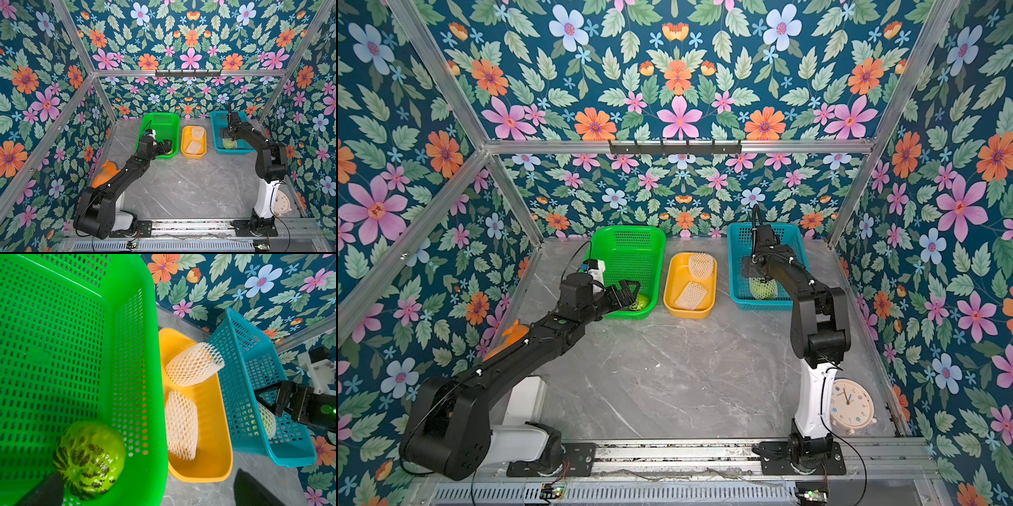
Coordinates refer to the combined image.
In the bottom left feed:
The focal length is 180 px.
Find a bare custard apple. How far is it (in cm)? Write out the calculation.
Pixel: (90, 460)
Edge pixels: (60, 438), (117, 479)
Size in the image = √((117 - 60)² + (479 - 438)²) = 70 px
Real size ≈ 6.9 cm
Distance from the camera = focal length · real size / size in the image = 180 · 6.9 / 70 = 17.7 cm
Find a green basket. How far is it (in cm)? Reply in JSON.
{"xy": [21, 335], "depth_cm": 23.7}
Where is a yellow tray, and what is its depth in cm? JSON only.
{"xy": [209, 465], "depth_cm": 31.5}
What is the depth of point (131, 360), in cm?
26.5
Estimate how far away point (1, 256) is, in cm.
26.1
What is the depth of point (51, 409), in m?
0.227
